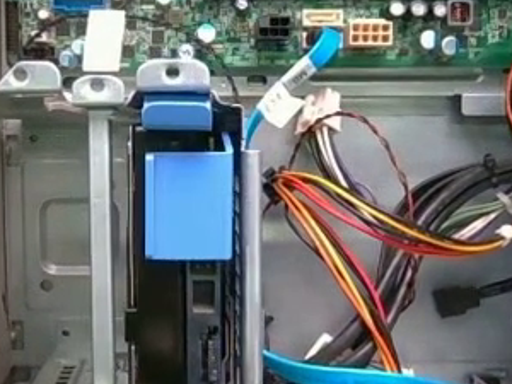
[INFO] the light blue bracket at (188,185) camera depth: 16.2 centimetres
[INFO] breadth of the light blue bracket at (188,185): 2.1 centimetres
